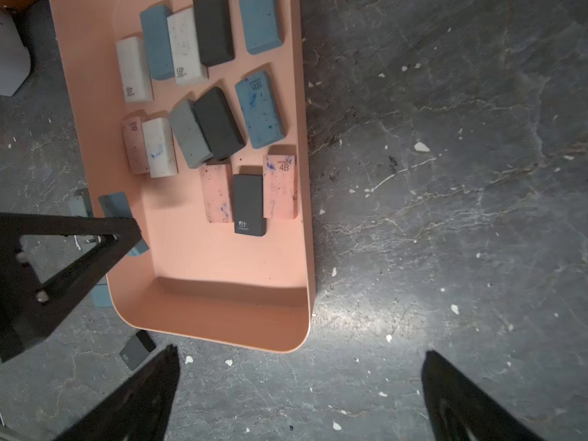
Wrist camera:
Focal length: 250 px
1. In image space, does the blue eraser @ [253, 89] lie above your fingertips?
yes
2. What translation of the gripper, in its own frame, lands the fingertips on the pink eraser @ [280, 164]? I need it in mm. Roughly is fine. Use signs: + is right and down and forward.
(-19, -41, 117)
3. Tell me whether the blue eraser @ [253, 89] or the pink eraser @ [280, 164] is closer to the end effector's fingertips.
pink eraser
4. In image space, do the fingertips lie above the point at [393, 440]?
yes
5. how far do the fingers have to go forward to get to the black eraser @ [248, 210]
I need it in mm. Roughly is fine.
116
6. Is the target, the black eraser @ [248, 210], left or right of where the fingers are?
left
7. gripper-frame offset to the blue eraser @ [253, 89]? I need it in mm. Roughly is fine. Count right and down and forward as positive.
(-38, -87, 135)
